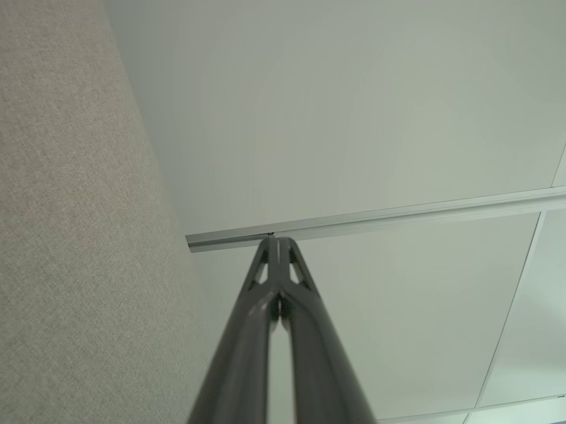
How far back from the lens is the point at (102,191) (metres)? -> 0.255
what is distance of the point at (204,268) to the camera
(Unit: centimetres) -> 84.9
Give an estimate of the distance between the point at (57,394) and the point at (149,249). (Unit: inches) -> 6.7
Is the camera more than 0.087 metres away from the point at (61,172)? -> Yes
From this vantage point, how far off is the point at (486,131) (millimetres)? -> 687
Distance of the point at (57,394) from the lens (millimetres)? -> 169
